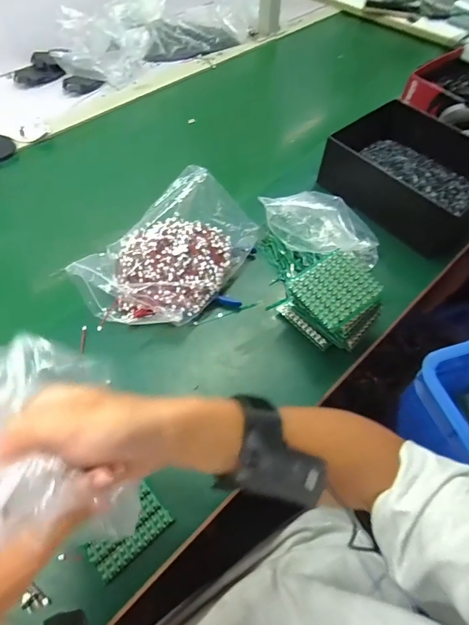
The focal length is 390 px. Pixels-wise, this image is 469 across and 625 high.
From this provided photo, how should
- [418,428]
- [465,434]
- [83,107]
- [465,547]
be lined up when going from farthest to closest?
[83,107], [418,428], [465,434], [465,547]

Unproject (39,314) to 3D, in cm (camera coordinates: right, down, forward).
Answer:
(-35.7, 0.4, 70.9)

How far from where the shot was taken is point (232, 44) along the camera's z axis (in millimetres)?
974

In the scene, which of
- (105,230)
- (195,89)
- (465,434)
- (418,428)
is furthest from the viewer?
(195,89)

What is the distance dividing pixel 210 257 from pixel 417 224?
1.073 ft

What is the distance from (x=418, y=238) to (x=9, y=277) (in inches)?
27.13

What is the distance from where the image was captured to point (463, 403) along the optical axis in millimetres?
636

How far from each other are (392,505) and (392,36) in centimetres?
131.8

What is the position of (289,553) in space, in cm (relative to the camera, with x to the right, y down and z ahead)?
(7.0, 30.7, 49.3)

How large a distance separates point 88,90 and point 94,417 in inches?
34.33

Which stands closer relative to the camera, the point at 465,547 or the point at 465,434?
the point at 465,547

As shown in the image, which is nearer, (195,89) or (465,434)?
(465,434)

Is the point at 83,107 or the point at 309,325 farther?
the point at 83,107

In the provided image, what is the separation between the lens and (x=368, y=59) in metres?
1.24

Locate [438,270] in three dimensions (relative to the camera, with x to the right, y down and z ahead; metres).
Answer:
(0.310, -0.064, 0.590)

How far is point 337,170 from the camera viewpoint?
0.63 m

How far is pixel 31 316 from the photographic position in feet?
2.32

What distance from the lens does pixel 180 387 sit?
19.68 inches

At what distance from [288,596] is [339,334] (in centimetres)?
30.0

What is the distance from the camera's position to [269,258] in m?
0.57

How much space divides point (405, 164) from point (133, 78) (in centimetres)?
64.5

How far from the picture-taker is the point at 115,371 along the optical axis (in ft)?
1.66

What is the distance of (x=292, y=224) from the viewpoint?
59.9 centimetres
